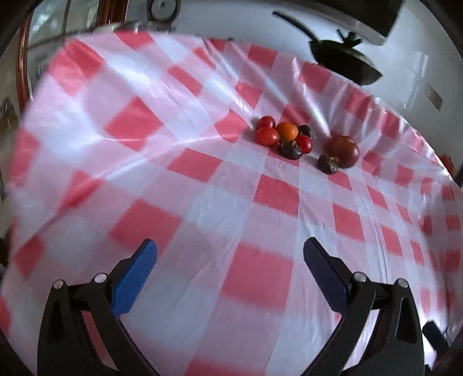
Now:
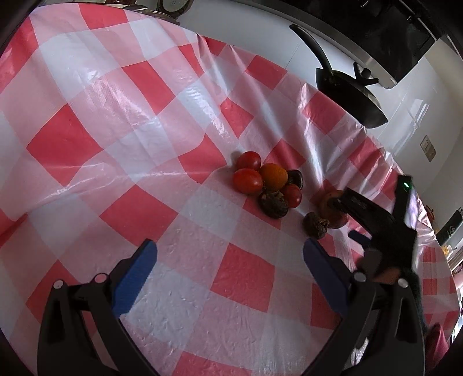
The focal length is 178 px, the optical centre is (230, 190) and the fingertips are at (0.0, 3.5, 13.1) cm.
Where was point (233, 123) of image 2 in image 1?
[248, 98]
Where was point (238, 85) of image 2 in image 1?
[244, 70]
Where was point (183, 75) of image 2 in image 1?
[203, 70]
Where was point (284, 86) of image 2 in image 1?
[279, 63]
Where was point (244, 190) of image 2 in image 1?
[266, 143]
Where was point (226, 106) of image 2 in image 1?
[239, 86]
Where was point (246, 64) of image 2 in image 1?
[246, 53]
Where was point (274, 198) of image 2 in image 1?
[290, 146]
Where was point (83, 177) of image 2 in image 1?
[150, 145]
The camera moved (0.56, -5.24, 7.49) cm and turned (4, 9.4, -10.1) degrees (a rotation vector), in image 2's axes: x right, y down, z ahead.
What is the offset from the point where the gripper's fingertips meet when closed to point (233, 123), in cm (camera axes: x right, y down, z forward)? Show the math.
In image 1: (248, 98)
Lens distortion: too large to triangulate
Depth by eye ≈ 26.7 cm
Right of the camera ≈ 0.5 cm
Down from the camera ≈ -10.6 cm
Offset = (right, down, depth) - fingertips = (0.5, -10.6, 26.7) - (0.0, 3.5, 13.1) = (0.5, -14.1, 13.6) cm
If I closed now, would that point be between the fingertips? no
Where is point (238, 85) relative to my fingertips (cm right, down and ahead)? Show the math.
In image 1: (244, 70)
Lens distortion: too large to triangulate
Depth by eye ≈ 25.2 cm
Right of the camera ≈ 1.2 cm
Down from the camera ≈ -17.0 cm
Offset = (right, down, depth) - fingertips = (1.2, -17.0, 25.2) - (0.0, 3.5, 13.1) = (1.2, -20.5, 12.1) cm
If I closed now, would that point be between the fingertips? no
